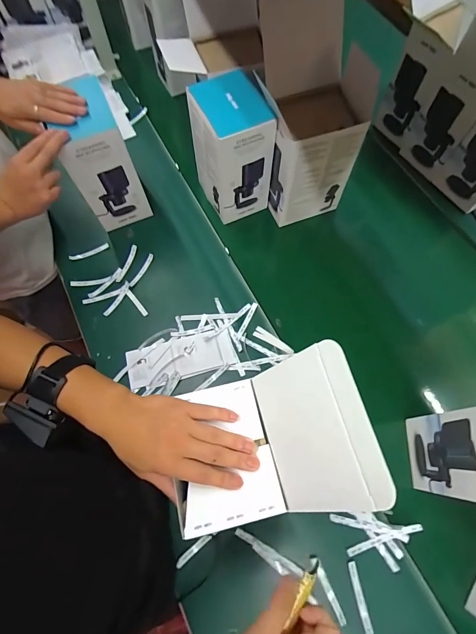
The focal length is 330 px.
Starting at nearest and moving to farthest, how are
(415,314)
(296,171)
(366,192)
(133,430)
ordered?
(133,430) < (296,171) < (366,192) < (415,314)

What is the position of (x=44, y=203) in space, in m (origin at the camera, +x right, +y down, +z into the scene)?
(-0.336, -0.198, 0.574)

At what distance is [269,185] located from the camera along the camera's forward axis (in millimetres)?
735

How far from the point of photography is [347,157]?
0.653 metres

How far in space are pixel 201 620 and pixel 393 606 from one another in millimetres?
293

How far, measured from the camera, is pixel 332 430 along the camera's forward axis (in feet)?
1.002

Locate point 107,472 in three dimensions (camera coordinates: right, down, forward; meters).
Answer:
(-0.153, 0.183, 0.389)

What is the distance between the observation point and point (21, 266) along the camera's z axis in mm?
712

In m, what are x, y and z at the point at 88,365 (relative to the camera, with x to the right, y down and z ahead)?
(-0.175, 0.057, 0.387)

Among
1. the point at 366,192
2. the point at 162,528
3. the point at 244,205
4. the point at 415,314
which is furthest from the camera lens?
the point at 415,314

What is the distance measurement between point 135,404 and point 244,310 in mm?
364

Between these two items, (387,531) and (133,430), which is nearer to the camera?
(133,430)

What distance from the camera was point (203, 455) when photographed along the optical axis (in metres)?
0.352

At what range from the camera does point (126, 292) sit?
0.700 metres

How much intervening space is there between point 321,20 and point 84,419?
797 millimetres

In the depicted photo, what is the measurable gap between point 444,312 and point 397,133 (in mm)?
542

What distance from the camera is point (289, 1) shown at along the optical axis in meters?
0.601

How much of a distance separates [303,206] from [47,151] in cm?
50.1

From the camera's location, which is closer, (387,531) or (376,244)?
(387,531)

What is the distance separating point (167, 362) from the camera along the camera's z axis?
2.103 feet

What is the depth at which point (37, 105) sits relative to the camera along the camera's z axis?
57.0cm

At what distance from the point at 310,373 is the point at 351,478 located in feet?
0.319

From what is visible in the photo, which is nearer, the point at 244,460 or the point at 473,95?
the point at 244,460
